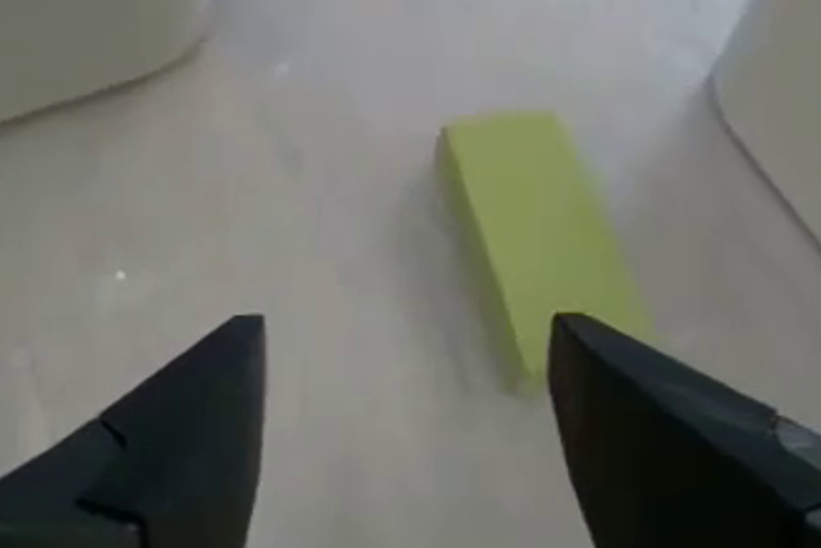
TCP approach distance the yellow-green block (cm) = 7.1
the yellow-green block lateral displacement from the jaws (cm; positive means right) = 3.1
